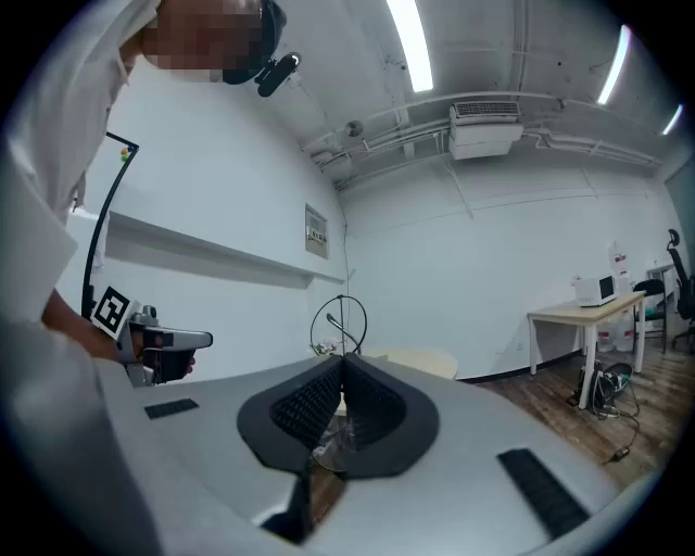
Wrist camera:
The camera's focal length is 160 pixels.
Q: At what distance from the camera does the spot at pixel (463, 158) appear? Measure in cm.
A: Approximately 172.8 cm.
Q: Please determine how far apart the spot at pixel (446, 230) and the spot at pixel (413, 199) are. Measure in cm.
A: Straight line: 66.5 cm.
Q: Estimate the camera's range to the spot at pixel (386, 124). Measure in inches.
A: Its depth is about 65.5 in.
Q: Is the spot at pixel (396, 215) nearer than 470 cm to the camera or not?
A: yes
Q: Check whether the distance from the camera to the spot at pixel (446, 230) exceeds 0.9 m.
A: yes
